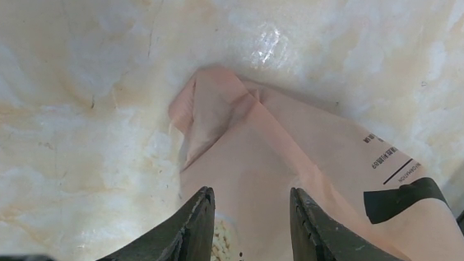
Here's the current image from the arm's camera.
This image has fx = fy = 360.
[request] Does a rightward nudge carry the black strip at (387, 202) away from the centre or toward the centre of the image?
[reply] away from the centre
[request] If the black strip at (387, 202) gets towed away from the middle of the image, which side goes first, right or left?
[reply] right
